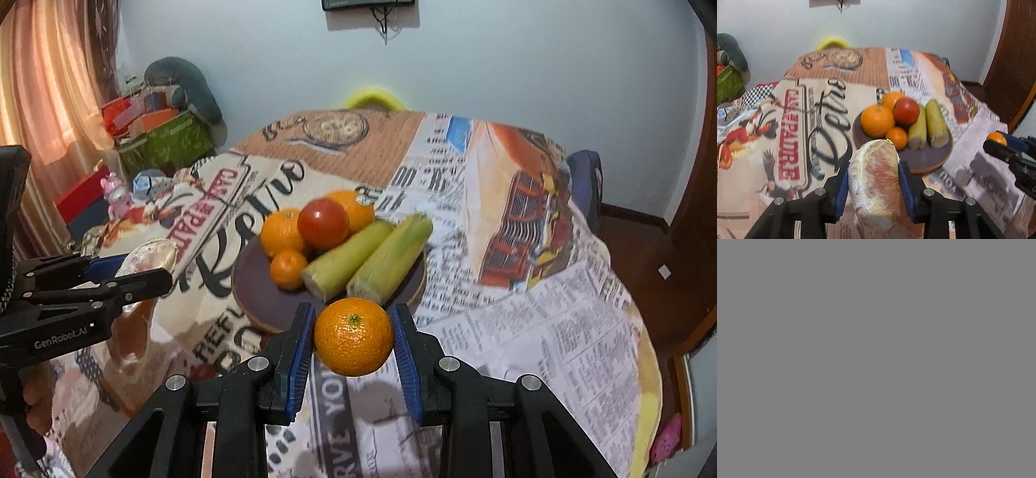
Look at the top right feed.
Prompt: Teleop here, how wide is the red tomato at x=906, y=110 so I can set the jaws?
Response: ~4.5 cm

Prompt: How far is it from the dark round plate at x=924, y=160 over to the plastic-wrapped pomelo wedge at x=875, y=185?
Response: ~14.9 cm

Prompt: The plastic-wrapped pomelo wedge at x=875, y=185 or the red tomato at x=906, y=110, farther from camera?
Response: the red tomato

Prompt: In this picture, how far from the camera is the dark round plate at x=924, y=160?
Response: ~22.5 cm

